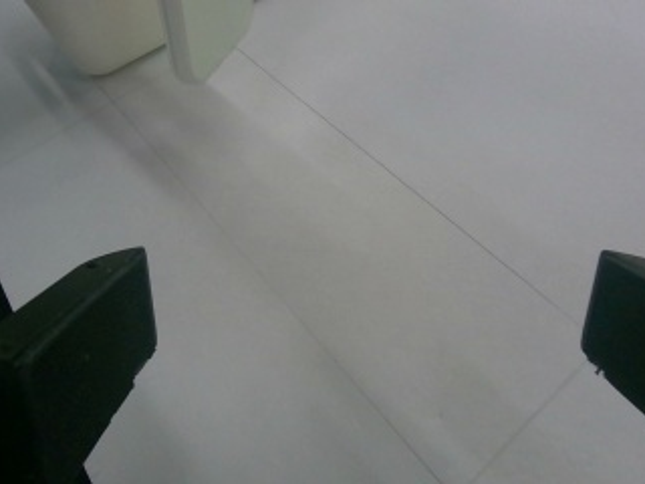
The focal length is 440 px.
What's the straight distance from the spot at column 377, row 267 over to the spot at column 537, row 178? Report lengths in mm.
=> about 102 millimeters
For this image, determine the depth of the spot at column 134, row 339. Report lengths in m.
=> about 0.083 meters
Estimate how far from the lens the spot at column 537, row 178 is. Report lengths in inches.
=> about 9.3 inches
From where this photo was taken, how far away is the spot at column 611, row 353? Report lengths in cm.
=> about 8.3 centimeters
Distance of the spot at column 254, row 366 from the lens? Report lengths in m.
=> about 0.201 meters
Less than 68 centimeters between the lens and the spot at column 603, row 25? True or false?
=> true
